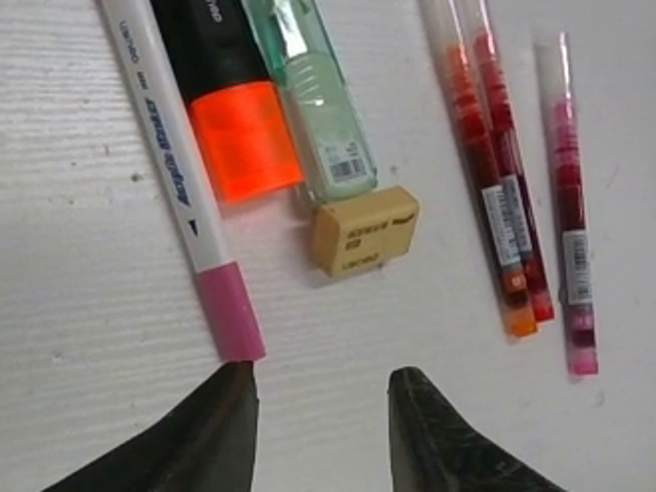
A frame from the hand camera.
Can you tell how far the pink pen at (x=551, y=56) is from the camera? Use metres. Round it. about 0.33 metres
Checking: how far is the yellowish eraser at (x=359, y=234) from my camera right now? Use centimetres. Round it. about 24 centimetres
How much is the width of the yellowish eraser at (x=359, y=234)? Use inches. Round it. about 1 inch
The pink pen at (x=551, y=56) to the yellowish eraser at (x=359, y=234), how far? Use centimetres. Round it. about 14 centimetres
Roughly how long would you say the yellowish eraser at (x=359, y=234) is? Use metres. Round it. about 0.04 metres
